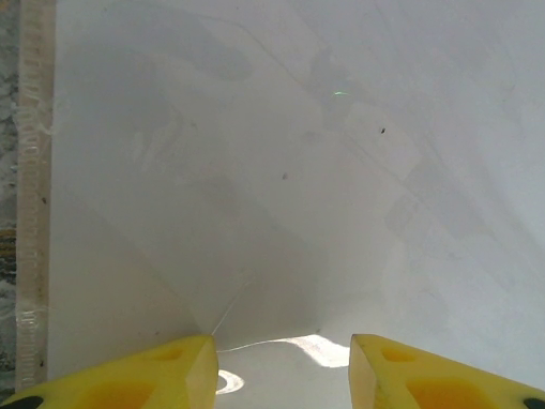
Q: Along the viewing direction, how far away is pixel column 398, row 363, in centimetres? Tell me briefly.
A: Roughly 7.4 centimetres.
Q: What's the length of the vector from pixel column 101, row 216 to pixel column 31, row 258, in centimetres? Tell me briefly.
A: Roughly 1.4 centimetres in a straight line.
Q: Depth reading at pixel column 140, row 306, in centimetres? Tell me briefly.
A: Looks like 8.5 centimetres.
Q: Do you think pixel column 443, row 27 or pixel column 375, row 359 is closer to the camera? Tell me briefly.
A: Pixel column 375, row 359, by the look of it.
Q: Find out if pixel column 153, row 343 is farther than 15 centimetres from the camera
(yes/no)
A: No
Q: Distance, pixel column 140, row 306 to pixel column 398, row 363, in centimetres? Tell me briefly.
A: Just about 5.1 centimetres.
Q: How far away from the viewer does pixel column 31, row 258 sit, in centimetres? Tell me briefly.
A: Estimated at 7.6 centimetres.
